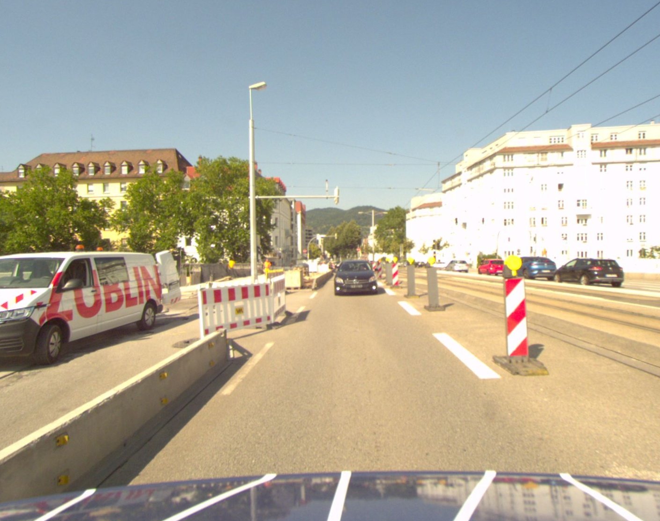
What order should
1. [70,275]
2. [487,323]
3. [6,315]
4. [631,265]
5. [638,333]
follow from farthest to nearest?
1. [631,265]
2. [487,323]
3. [70,275]
4. [638,333]
5. [6,315]

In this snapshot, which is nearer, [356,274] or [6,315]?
[6,315]

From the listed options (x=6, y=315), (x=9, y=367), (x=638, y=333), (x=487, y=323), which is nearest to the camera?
(x=6, y=315)

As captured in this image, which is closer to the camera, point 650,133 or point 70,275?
point 70,275

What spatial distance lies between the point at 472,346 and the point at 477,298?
6.63 m

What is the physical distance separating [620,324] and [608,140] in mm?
77845

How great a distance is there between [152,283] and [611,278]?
1933 centimetres

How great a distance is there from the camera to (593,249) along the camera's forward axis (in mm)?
69004

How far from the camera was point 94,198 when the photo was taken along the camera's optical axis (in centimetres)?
8001

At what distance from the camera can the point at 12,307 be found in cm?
710

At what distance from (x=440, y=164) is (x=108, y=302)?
20455 millimetres

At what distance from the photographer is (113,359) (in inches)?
306

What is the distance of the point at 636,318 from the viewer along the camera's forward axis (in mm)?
9062

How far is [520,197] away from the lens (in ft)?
234

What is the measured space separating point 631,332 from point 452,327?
3.33 meters

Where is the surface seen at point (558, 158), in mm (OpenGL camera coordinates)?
(38521, 17109, -69985)

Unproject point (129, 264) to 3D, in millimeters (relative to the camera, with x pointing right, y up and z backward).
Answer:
(-4736, -96, -10327)

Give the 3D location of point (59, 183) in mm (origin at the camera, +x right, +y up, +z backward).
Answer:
(-38734, 10960, -63032)

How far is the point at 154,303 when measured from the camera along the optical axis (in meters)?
11.1

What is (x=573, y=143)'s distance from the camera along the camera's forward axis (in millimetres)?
69799

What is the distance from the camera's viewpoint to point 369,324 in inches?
409

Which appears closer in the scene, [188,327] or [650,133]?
[188,327]

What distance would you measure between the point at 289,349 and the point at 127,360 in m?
2.84
